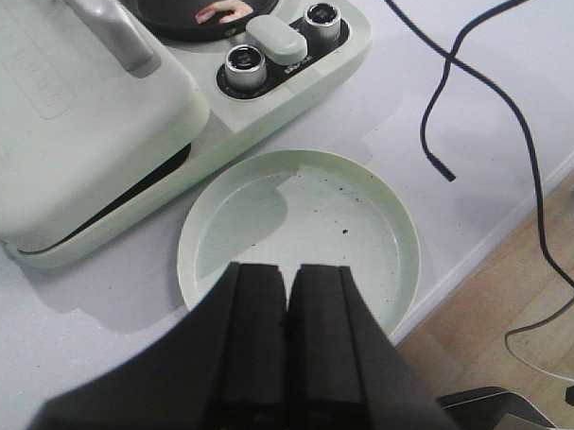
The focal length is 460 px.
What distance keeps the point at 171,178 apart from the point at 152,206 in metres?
0.03

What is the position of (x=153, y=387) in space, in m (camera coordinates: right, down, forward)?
(-0.020, 0.026, 0.071)

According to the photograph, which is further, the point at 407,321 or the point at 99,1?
the point at 407,321

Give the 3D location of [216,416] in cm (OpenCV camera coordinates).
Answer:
(-1.1, 3.1, 7.3)

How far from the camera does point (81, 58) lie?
12.73 inches

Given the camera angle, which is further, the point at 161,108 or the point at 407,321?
the point at 407,321

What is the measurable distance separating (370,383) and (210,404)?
0.03m

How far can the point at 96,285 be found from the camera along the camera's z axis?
14.47 inches

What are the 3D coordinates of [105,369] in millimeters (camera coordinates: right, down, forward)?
(-129, 110, 339)

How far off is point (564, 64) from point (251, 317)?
504mm

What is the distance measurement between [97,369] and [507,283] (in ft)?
3.50

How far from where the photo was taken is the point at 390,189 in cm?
38.0

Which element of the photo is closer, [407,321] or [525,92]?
[407,321]

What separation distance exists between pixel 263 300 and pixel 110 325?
290 millimetres

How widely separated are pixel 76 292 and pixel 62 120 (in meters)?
0.14

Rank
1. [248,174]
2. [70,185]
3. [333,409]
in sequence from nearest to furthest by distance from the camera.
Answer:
[333,409] < [70,185] < [248,174]

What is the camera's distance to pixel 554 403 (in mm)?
1031

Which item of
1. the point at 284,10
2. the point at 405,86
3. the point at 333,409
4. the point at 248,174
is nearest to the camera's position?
the point at 333,409

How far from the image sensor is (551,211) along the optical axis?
4.090 feet

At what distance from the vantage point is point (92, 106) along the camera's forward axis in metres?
0.31

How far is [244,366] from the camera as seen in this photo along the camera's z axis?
81mm

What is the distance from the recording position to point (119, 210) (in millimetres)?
331

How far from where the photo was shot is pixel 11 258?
379 mm
